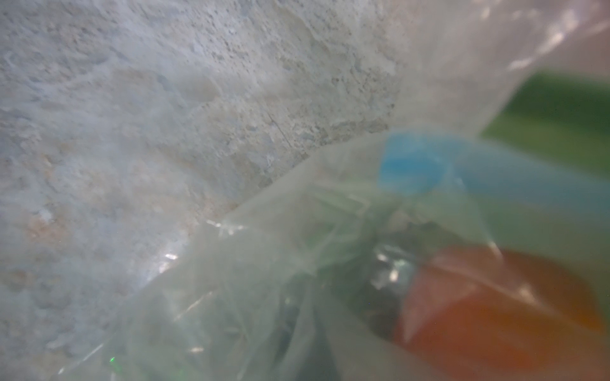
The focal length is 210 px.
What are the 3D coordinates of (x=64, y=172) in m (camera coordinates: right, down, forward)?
(-0.093, -0.008, 0.083)

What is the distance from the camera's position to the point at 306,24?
3.84 inches

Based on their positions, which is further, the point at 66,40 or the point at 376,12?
the point at 376,12

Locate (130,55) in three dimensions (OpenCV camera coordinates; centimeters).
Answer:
(-6.9, -5.2, 8.6)

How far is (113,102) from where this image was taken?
0.280 feet

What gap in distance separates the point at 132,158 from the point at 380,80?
115 mm

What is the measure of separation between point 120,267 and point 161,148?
0.049 m

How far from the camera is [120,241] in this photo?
0.285 feet

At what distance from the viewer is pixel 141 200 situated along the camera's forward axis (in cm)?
8.8

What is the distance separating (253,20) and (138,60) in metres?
0.050

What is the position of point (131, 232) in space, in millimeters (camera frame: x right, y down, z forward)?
(-70, 15, 87)

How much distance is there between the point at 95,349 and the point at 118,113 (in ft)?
0.294

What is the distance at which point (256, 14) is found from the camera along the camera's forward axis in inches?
3.69

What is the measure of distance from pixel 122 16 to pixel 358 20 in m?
0.100

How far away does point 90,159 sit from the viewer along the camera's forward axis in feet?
0.276

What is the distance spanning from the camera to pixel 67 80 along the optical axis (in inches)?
3.24

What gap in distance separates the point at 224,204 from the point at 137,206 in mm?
34

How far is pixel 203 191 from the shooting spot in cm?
9.2

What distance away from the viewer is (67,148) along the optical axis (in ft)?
0.272
